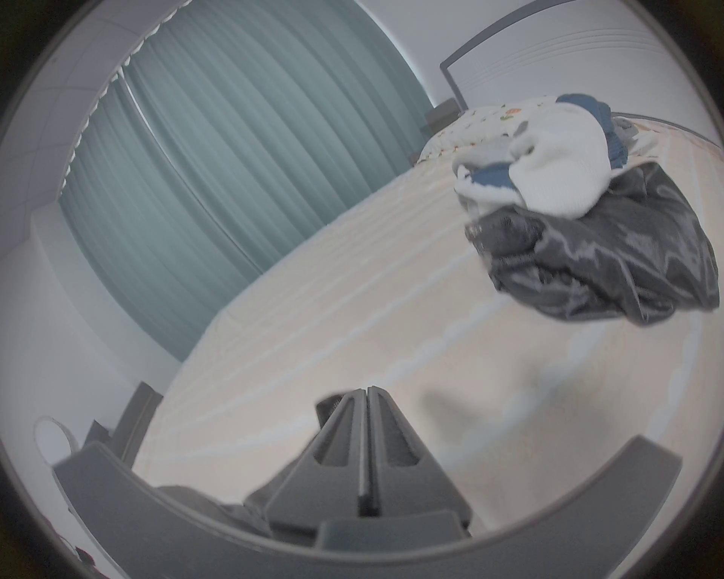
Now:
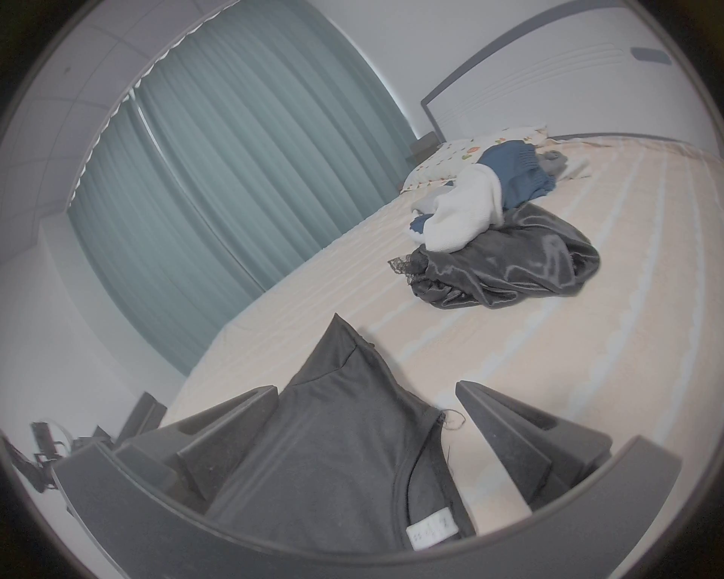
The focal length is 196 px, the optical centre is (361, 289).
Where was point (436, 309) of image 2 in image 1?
[550, 322]
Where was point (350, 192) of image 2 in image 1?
[357, 162]
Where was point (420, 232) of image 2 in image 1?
[497, 185]
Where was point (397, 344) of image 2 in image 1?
[489, 391]
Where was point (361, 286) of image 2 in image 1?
[388, 269]
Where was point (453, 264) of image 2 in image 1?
[593, 240]
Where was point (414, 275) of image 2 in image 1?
[507, 255]
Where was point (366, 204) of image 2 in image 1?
[376, 178]
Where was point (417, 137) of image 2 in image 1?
[434, 105]
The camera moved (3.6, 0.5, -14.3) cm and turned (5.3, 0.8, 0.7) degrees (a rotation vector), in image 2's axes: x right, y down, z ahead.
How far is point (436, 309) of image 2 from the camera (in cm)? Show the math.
In image 1: (550, 322)
Lens distortion: too large to triangulate
Depth ≈ 24.9 cm
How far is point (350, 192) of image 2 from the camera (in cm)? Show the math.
In image 1: (357, 162)
Lens distortion: too large to triangulate
Depth ≈ 136.5 cm
